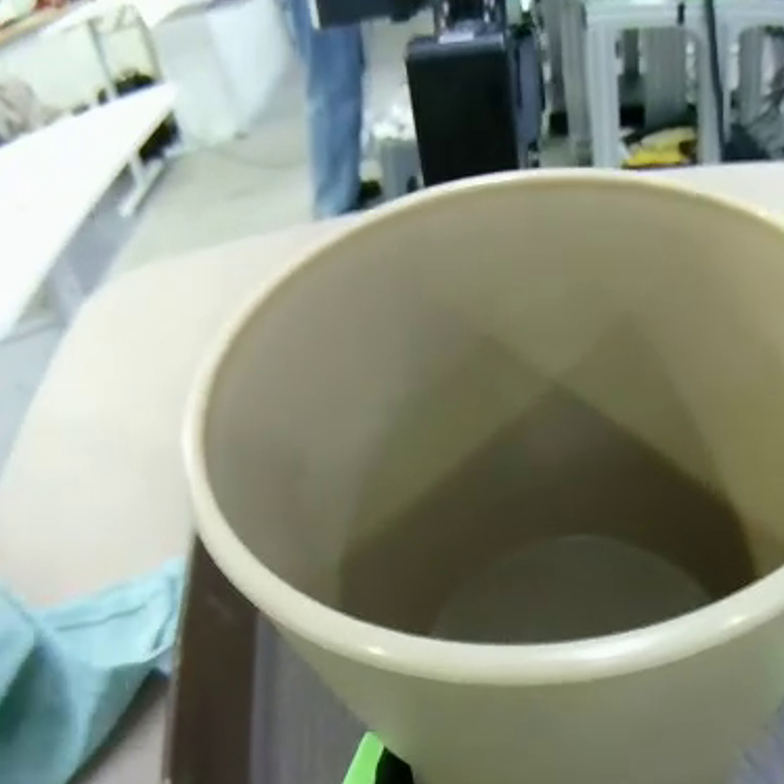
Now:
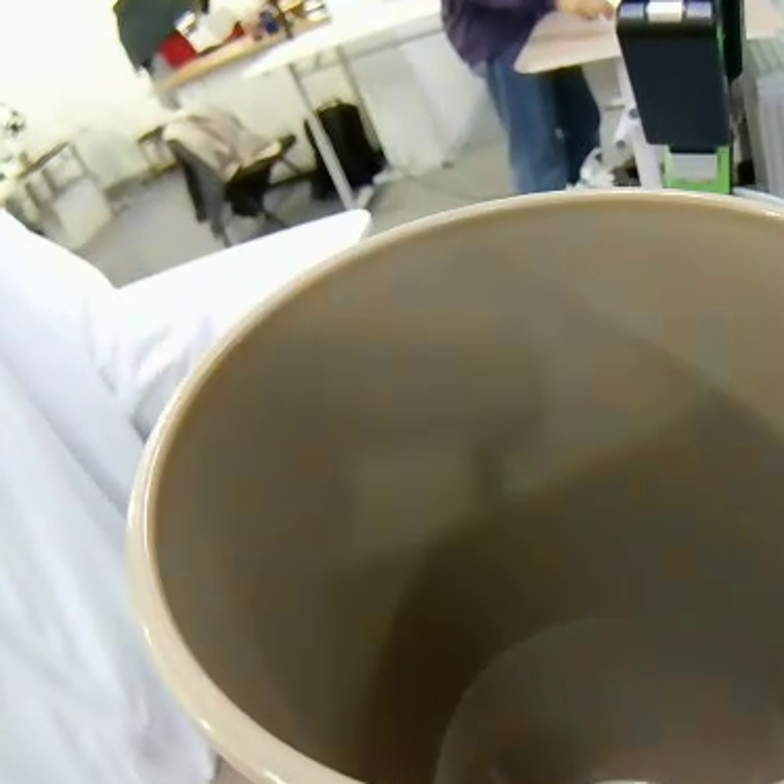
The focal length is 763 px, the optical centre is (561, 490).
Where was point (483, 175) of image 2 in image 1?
[277, 145]
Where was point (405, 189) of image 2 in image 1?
[196, 161]
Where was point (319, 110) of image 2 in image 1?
[116, 80]
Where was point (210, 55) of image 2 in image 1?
[10, 27]
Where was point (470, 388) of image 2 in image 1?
out of view
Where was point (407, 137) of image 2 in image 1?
[201, 109]
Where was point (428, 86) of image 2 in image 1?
[228, 54]
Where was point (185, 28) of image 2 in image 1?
out of view
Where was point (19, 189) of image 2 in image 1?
out of view
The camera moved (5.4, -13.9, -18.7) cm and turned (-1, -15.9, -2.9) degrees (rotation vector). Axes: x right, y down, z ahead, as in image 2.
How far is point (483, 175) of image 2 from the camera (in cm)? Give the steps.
In image 1: (277, 145)
Lens distortion: too large to triangulate
Depth by eye ≈ 323.3 cm
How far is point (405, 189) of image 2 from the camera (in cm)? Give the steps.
In image 1: (196, 161)
Lens distortion: too large to triangulate
Depth by eye ≈ 336.1 cm
